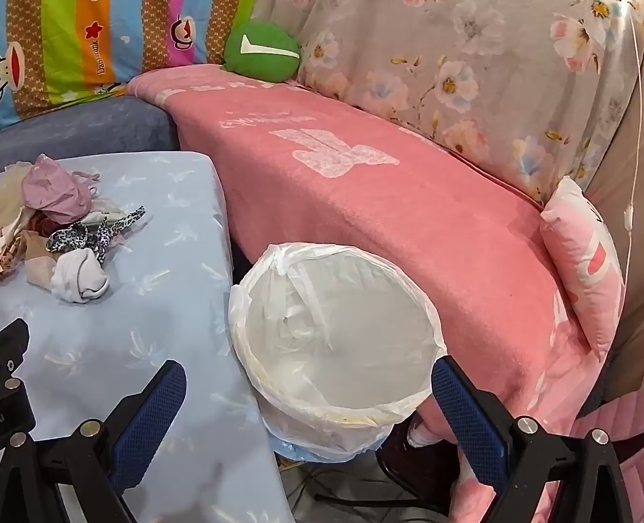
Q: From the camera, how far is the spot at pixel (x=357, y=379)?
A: About 18.7 in from the camera.
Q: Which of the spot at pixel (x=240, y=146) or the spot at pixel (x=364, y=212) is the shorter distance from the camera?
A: The spot at pixel (x=364, y=212), by the look of it.
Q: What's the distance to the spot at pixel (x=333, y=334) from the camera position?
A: Around 19.7 in.
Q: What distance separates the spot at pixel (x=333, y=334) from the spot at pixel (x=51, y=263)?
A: It's about 17.1 in.
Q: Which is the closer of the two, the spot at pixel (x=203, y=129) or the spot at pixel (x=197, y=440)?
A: The nearer one is the spot at pixel (x=197, y=440).
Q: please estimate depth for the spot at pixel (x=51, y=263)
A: Maybe 9.8 in.
